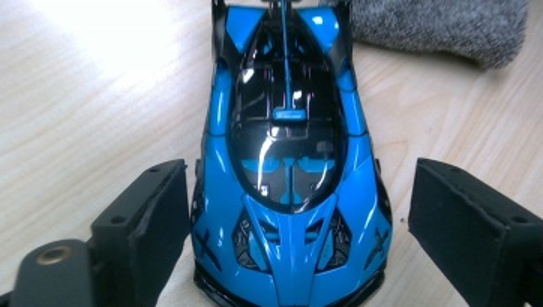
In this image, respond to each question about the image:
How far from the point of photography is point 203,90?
6.61 inches

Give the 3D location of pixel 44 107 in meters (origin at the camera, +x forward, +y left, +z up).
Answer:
(0.158, 0.112, 0.023)

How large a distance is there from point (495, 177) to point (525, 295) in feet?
0.33

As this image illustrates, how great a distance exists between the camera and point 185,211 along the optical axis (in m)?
0.09

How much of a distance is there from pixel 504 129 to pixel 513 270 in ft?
0.41

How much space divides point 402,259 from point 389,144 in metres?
0.05

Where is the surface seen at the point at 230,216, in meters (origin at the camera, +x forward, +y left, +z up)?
(0.108, 0.014, -0.021)

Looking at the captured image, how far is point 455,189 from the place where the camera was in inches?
3.07

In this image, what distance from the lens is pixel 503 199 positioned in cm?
7.1

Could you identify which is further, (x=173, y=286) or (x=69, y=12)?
(x=69, y=12)

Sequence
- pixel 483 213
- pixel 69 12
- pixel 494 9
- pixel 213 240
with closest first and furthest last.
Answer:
pixel 483 213, pixel 213 240, pixel 494 9, pixel 69 12

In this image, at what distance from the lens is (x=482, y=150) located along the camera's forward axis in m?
0.15

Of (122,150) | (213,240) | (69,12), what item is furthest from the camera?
(69,12)

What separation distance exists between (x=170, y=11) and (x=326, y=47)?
0.13m

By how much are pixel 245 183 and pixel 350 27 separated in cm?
7.0

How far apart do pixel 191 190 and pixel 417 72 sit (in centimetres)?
13.9

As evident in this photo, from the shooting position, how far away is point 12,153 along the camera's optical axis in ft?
0.47

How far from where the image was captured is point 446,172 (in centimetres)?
8.5

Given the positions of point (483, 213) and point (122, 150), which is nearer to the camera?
point (483, 213)

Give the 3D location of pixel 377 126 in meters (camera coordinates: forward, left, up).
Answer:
(0.160, -0.052, 0.013)

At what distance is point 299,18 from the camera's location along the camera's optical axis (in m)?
0.12

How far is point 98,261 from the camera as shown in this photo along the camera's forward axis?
62 millimetres

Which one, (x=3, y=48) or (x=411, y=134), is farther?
(x=3, y=48)
